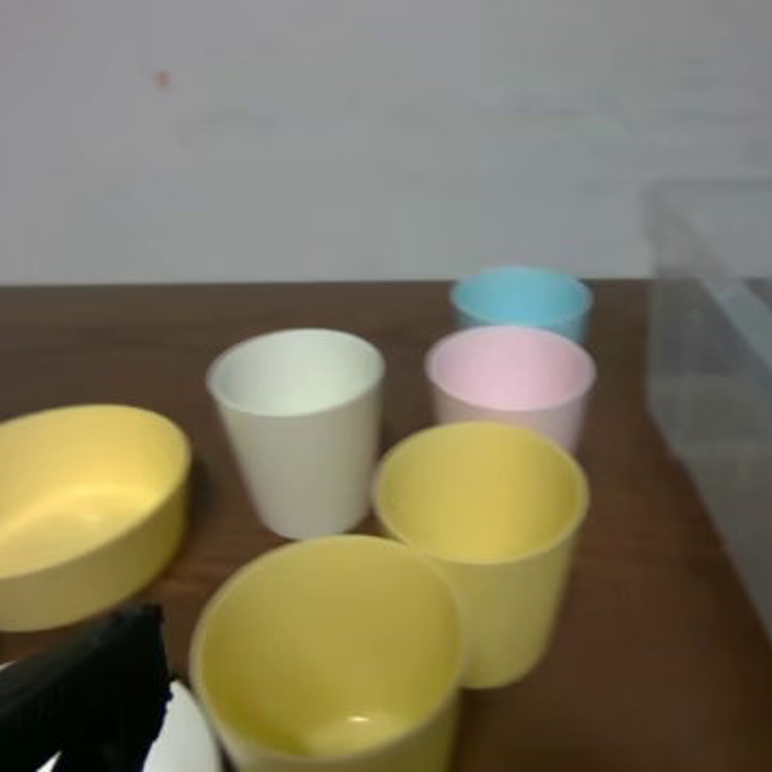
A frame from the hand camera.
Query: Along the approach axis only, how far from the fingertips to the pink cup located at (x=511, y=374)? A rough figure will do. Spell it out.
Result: twenty-five centimetres
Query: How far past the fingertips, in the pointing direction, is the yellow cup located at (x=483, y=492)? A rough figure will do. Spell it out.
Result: eighteen centimetres
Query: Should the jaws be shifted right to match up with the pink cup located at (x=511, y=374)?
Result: yes
